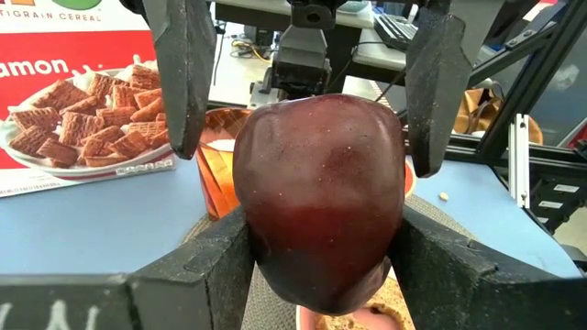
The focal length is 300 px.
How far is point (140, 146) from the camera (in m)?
0.358
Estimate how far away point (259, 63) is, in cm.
289.9
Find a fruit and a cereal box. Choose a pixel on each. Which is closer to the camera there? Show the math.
Fruit: at (318, 169), depth ≈ 8.2 cm
Cereal box: at (84, 125), depth ≈ 31.3 cm
Comparison: 8.2 < 31.3
Answer: fruit
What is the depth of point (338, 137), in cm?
8.2
